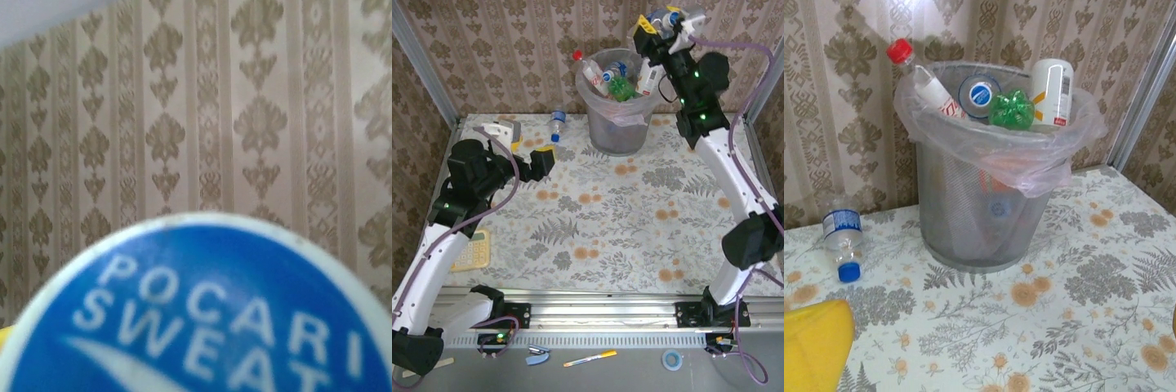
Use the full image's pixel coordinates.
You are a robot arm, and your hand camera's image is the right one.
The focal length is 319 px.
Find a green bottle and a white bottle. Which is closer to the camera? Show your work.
Green bottle: at (1012, 110), depth ≈ 40.7 cm
White bottle: at (1053, 90), depth ≈ 46.6 cm
Comparison: 40.7 < 46.6
Answer: green bottle
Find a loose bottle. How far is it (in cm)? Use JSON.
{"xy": [843, 240], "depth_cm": 49.2}
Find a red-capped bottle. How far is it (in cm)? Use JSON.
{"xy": [924, 82], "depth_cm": 40.6}
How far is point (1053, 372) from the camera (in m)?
0.44
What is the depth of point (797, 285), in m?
0.47
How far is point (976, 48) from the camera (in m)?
0.54
